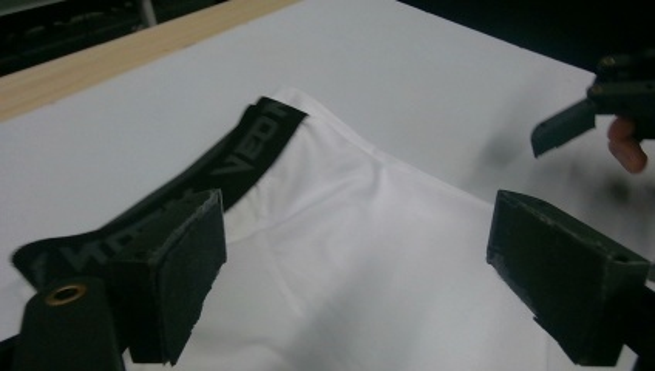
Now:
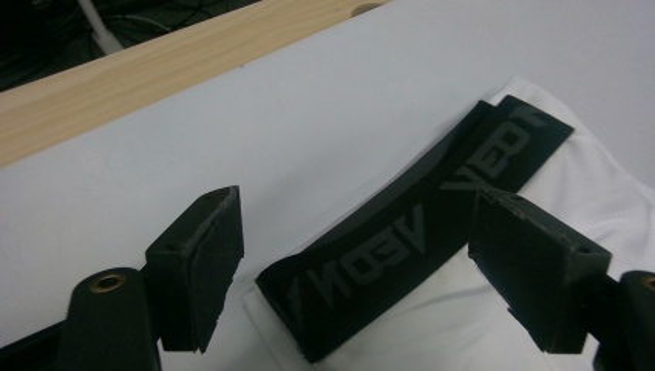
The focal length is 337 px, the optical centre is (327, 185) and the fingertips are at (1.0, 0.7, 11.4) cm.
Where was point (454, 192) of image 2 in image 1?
[222, 175]
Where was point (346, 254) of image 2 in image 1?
[113, 234]
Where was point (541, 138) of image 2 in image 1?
[284, 124]
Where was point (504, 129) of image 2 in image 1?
[260, 122]
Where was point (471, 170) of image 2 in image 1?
[237, 157]
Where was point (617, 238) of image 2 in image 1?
[349, 190]
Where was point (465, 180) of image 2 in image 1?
[232, 165]
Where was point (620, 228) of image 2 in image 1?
[351, 182]
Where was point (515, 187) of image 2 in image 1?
[266, 164]
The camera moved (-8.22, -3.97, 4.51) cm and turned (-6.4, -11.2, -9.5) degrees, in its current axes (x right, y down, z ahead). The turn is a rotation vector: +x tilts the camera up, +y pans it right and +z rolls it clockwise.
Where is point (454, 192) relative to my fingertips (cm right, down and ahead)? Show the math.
Same point in image 1: (222, 175)
Lens distortion: small
Corrected for the turn = (222, 175) rotated by (6.4, 11.2, 9.5) degrees = (296, 127)
Parallax in x = 296 - 454 = -158 px
Pixels from centre = 296 - 327 = -31 px
Depth = (focal length * move right - pixels from centre * move ahead) / parallax = (337 * (-8.22) - (-31) * 4.51) / (-158) = (-2770.14 - (-139.81)) / (-158) = -2630.33 / (-158) = 16.6 cm
Right of the camera = (x - centre x) * depth / focal length = (454 - 327) * 16.6 / 337 = 6.3 cm
Down from the camera = (y - centre y) * depth / focal length = (192 - 185) * 16.6 / 337 = 0.3 cm
Offset = (right, down, depth) - fingertips = (6.3, 0.3, 16.6) - (1.0, 0.7, 11.4) = (5.3, -0.4, 5.2) cm
Between the fingers? no
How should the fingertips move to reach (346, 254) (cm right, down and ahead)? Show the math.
Same point in image 1: (113, 234)
Lens distortion: small
Corrected for the turn = (113, 234) rotated by (6.4, 11.2, 9.5) degrees = (195, 166)
Parallax in x = 195 - 346 = -151 px
Pixels from centre = 195 - 327 = -132 px
Depth = (focal length * move right - pixels from centre * move ahead) / parallax = (337 * (-8.22) - (-132) * 4.51) / (-151) = (-2770.14 - (-595.32)) / (-151) = -2174.82 / (-151) = 14.4 cm
Right of the camera = (x - centre x) * depth / focal length = (346 - 327) * 14.4 / 337 = 0.8 cm
Down from the camera = (y - centre y) * depth / focal length = (254 - 185) * 14.4 / 337 = 2.9 cm
Offset = (right, down, depth) - fingertips = (0.8, 2.9, 14.4) - (1.0, 0.7, 11.4) = (-0.2, 2.2, 3.0) cm
Between the fingers? no
